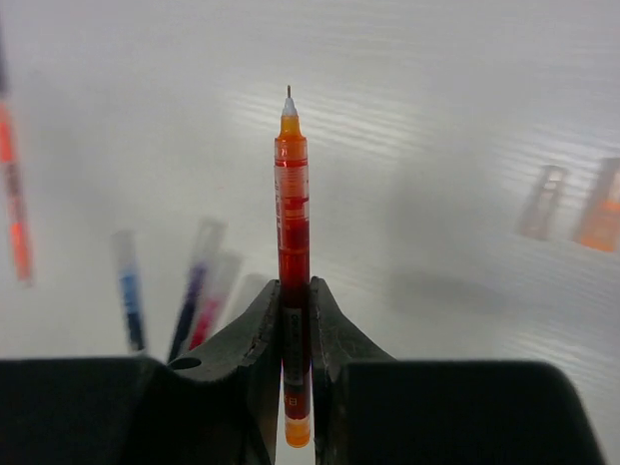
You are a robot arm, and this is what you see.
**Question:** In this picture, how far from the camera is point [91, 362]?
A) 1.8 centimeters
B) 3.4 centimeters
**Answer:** B

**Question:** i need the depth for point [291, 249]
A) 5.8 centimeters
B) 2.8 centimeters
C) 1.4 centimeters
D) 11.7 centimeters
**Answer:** D

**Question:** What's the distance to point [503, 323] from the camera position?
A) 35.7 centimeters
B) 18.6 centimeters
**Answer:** B

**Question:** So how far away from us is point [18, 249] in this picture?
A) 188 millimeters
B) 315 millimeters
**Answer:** B

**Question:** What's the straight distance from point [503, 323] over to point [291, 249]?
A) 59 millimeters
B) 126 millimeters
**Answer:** B

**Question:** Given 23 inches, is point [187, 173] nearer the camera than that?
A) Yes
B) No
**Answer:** A

